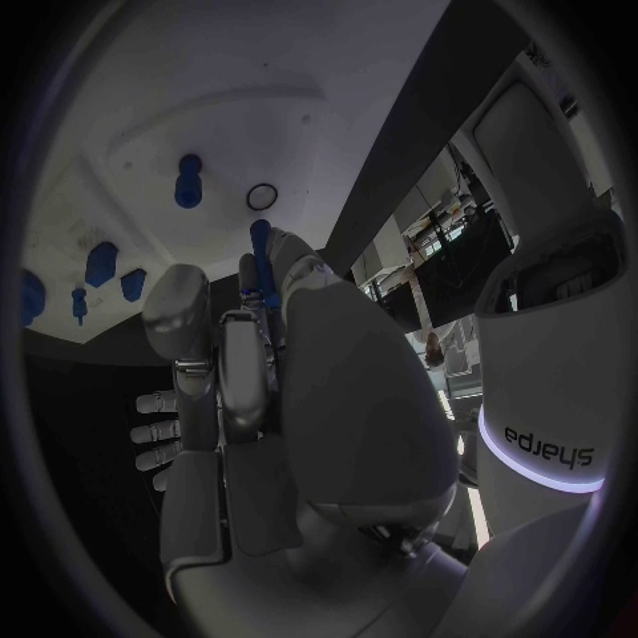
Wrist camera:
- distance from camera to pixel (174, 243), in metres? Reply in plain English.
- I'd estimate 0.109 m.
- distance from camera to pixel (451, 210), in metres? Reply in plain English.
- I'd estimate 0.652 m.
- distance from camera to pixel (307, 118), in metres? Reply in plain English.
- I'd estimate 0.074 m.
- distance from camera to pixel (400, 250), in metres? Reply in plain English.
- I'd estimate 1.441 m.
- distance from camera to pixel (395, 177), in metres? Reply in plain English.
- I'd estimate 0.150 m.
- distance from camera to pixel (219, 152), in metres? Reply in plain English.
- I'd estimate 0.070 m.
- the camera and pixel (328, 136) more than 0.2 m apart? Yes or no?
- no
